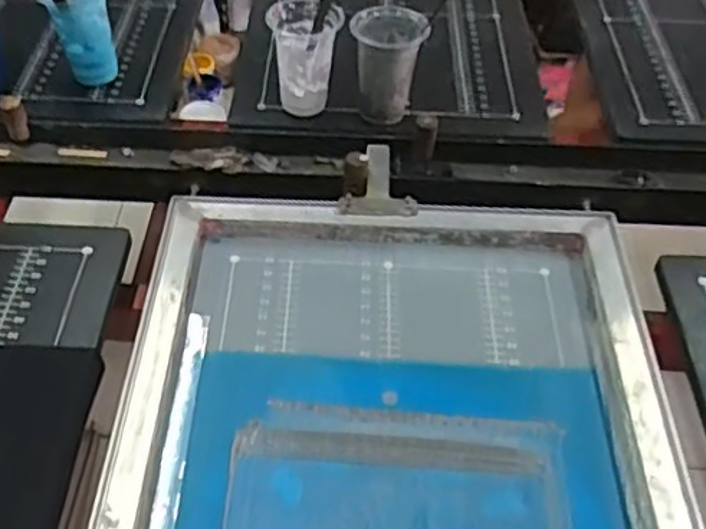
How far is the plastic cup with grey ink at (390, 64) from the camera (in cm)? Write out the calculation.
Edges: (390, 4), (390, 125)
True size ~ 14.5 cm
Size in pixels = 125 - 4 = 121 px
Focal length ~ 800 px
Depth = focal length * true size / size in pixels = 800 * 14.5 / 121 = 95.9 cm
